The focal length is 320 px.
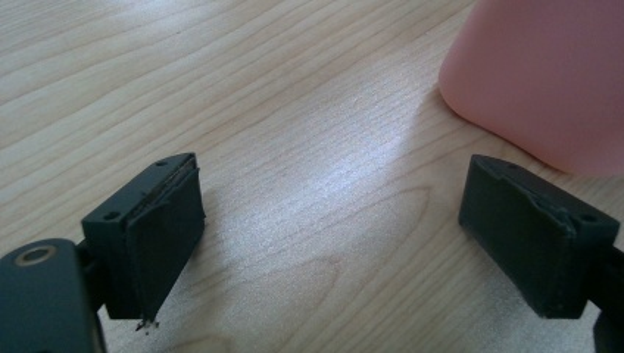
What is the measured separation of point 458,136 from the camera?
11.6 cm

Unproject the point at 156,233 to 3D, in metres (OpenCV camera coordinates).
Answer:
(-0.033, 0.012, 0.067)

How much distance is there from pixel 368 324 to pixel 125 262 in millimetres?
64

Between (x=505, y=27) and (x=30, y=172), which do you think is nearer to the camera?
(x=505, y=27)

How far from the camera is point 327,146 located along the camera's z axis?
0.113 meters

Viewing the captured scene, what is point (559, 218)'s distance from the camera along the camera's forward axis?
62 mm

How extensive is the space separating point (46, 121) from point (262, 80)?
0.080 metres

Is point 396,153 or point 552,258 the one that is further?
point 396,153

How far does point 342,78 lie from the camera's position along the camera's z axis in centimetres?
12.6

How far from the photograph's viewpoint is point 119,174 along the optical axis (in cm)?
10.7

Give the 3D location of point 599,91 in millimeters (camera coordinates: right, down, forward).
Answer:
(72, -21, 79)

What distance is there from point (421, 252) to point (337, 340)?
36 millimetres

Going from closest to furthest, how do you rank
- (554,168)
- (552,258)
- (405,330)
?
(552,258), (405,330), (554,168)

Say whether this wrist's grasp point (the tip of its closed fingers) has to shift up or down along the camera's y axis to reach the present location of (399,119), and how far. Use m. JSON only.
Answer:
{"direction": "up", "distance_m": 0.023}

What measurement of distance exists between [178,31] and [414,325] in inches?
5.57

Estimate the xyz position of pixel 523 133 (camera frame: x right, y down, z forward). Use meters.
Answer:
(0.069, -0.014, 0.103)

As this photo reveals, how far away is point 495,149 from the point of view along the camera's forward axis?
0.372ft

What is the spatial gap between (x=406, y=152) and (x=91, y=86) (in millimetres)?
121

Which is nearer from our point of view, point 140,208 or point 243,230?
point 140,208

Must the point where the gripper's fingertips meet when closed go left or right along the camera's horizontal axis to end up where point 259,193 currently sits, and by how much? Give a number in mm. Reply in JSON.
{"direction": "left", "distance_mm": 27}

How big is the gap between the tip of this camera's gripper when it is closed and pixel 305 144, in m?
0.018

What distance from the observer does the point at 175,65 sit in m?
0.127

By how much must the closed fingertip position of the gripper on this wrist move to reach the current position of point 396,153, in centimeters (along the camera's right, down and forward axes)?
(2.0, -1.0, 0.0)

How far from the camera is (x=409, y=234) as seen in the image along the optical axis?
100 millimetres

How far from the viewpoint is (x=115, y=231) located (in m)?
0.058

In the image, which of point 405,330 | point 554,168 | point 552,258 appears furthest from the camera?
point 554,168
